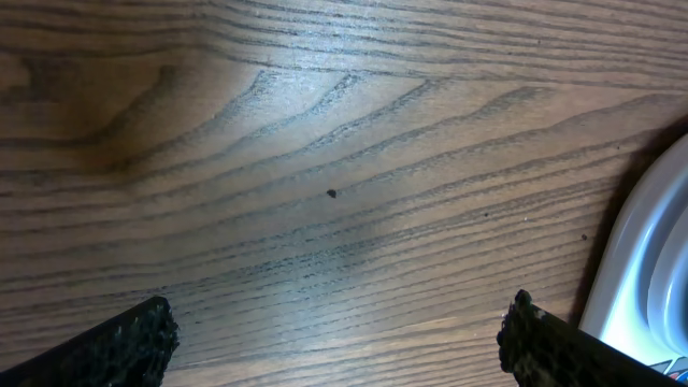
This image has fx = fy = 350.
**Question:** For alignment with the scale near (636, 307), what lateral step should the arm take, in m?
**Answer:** right 0.164

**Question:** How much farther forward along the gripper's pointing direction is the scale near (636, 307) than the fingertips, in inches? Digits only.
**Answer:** 3.0

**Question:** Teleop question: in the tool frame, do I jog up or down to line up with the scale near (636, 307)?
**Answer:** down

